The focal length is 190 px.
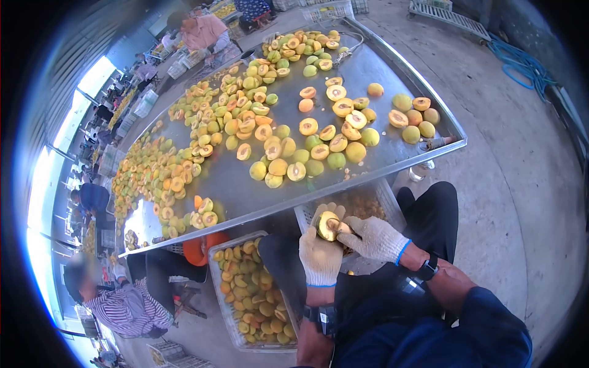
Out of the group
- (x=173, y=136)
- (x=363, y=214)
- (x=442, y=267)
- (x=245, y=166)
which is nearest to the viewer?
(x=442, y=267)

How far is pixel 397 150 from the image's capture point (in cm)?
54.0

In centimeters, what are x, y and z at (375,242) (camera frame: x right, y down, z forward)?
(12.4, 10.3, 34.6)

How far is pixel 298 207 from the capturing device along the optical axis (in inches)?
29.37

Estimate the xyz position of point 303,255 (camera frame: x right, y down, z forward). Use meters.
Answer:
(-0.018, 0.133, 0.367)

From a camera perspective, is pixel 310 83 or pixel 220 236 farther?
pixel 220 236

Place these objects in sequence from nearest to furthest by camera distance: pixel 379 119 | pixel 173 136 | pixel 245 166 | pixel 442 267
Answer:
1. pixel 442 267
2. pixel 379 119
3. pixel 245 166
4. pixel 173 136

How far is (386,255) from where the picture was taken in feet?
1.093

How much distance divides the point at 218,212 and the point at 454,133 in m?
0.909

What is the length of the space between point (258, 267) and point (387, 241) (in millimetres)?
584

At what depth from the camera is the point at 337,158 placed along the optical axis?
0.558 meters

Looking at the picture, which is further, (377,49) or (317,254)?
(377,49)

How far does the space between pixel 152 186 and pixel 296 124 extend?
2.899 ft

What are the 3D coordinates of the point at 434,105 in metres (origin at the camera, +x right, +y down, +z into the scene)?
(0.454, -0.312, 0.538)

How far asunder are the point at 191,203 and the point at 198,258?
34.8 centimetres

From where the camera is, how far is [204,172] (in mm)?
773

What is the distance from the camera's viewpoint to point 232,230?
1.047m

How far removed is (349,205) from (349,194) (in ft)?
0.197

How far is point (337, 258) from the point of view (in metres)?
0.392

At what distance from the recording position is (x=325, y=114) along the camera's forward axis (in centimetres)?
65.4

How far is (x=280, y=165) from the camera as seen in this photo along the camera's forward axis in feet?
1.970

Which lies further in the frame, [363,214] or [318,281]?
[363,214]

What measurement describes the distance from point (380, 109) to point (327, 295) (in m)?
0.612
